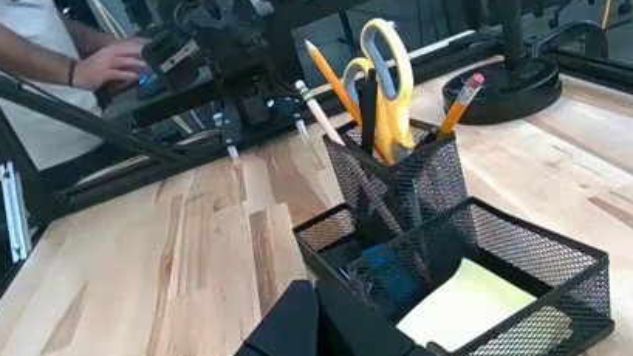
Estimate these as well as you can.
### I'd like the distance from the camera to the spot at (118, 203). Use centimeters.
Roughly 71.1 cm.

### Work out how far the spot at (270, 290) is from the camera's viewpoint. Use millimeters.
412 mm.

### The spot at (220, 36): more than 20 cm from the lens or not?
yes

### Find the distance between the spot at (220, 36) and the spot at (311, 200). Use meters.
0.200 m or so.

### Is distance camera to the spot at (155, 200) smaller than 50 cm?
no

